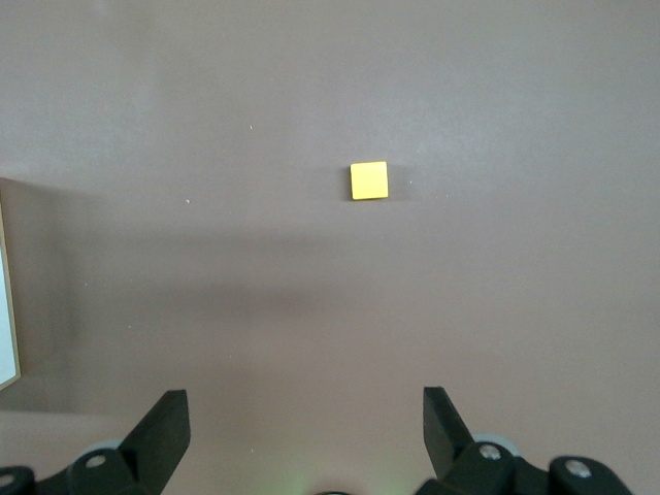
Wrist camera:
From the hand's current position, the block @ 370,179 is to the right.
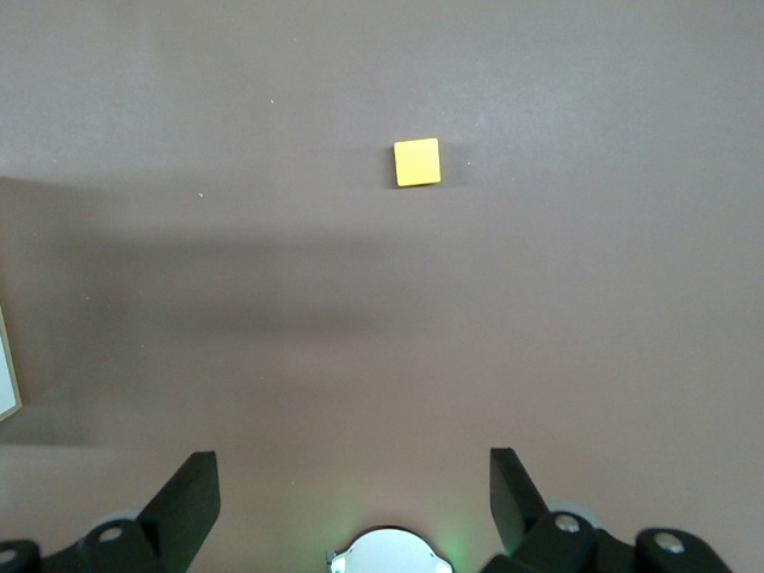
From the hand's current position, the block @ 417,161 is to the right.
